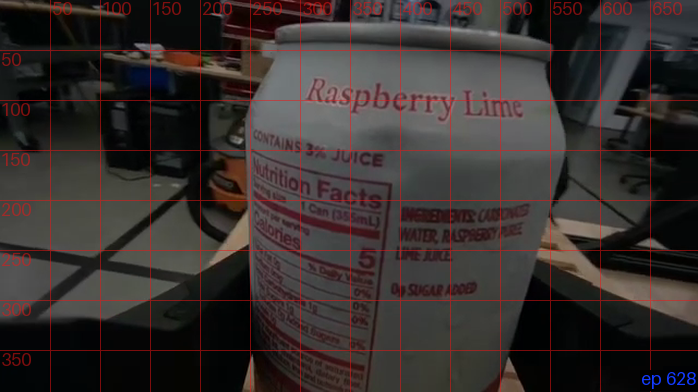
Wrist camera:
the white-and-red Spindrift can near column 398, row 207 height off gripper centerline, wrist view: 3.4cm up
